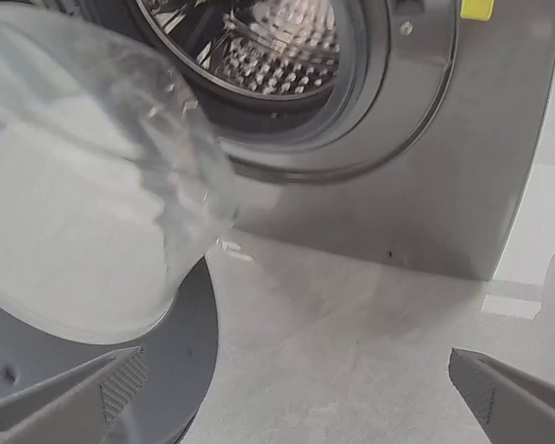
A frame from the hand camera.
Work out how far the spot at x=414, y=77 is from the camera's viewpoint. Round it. 22 centimetres
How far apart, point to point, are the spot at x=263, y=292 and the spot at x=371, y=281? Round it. 21 centimetres
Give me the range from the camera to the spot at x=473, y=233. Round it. 36 centimetres
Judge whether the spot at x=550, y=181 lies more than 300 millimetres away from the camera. yes
